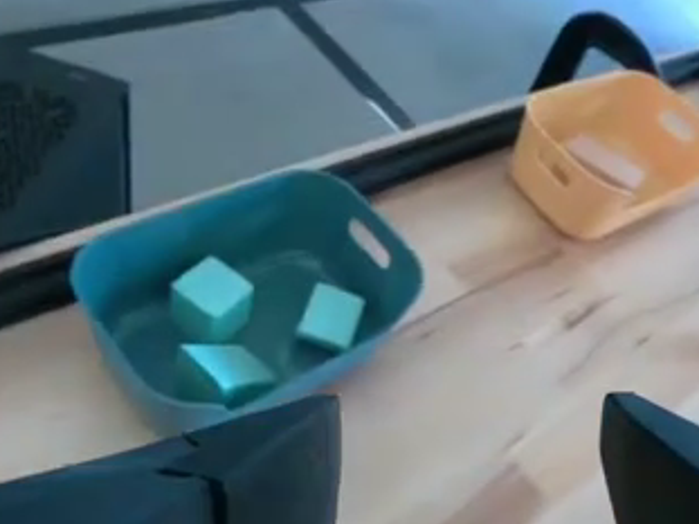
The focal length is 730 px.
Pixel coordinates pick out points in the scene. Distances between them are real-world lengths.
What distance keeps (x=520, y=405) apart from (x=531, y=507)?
6.1cm

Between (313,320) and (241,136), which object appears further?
(241,136)

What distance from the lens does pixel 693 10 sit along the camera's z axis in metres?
2.872

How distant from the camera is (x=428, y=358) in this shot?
16.32 inches

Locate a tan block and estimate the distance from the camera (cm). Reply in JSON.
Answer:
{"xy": [601, 160], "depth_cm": 52.3}

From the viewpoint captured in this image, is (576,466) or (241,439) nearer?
(241,439)

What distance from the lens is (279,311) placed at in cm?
40.9

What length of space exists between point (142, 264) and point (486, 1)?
2.400 m

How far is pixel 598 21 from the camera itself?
647 millimetres

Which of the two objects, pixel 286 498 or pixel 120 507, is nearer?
pixel 120 507

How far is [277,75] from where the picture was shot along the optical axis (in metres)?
1.981

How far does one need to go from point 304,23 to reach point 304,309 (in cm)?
190.1

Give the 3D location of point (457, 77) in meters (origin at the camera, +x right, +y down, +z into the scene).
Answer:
(0.323, -0.542, 2.167)

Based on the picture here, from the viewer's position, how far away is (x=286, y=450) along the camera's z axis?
82mm

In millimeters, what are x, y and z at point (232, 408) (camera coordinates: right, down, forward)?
(-53, 67, 336)

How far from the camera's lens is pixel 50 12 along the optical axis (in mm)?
1950

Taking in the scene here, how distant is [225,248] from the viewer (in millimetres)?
405
